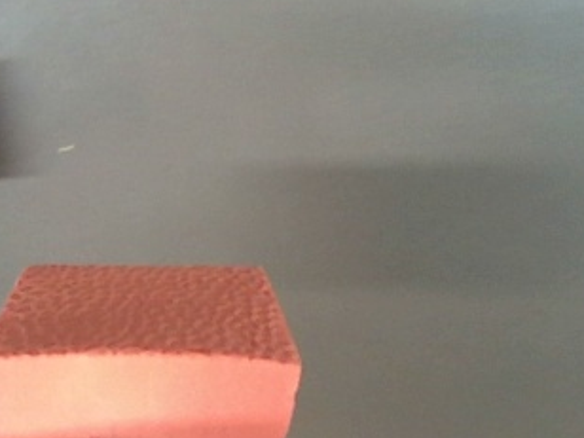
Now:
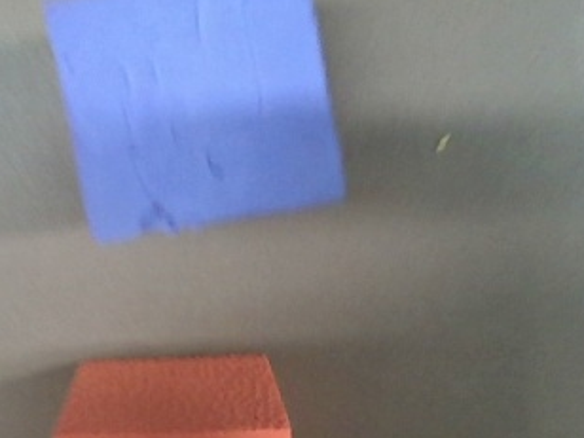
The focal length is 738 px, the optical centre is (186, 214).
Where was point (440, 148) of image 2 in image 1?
[64, 150]
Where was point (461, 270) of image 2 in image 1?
[80, 225]
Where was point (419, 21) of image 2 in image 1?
[48, 78]
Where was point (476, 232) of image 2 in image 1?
[88, 203]
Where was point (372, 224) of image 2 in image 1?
[25, 196]
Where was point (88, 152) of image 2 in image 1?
out of view
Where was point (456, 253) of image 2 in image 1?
[76, 215]
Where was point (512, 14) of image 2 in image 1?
[105, 75]
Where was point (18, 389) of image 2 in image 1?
out of view
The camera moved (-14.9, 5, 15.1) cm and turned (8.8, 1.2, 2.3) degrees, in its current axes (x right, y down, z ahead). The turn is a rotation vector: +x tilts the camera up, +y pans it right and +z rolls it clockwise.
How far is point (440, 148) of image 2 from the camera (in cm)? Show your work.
Same point in image 1: (64, 150)
Lens distortion: small
Without the rotation = (64, 150) rotated by (-8.8, -1.2, -2.3) degrees = (48, 269)
Shift in x = 48 − 440 = -392 px
Pixels from centre = 48 − 186 = -138 px
Depth = (focal length × move right − pixels from centre × move ahead) ÷ shift = (738 × (-14.9) − (-138) × 15.1) ÷ (-392) = (-10996.2 − (-2083.8)) ÷ (-392) = -8912.4 ÷ (-392) = 22.7 cm
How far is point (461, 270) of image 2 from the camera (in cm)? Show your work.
Same point in image 1: (80, 225)
Lens distortion: small
Without the rotation = (80, 225) rotated by (-8.8, -1.2, -2.3) degrees = (65, 344)
Shift in x = 65 − 461 = -396 px
Pixels from centre = 65 − 186 = -121 px
Depth = (focal length × move right − pixels from centre × move ahead) ÷ shift = (738 × (-14.9) − (-121) × 15.1) ÷ (-396) = (-10996.2 − (-1827.1)) ÷ (-396) = -9169.1 ÷ (-396) = 23.2 cm
